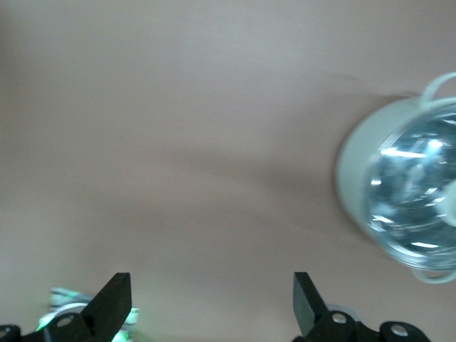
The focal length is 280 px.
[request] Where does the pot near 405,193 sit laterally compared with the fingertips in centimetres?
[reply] Right 30.6 centimetres
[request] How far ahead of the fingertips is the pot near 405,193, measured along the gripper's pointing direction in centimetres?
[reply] Approx. 30.0 centimetres
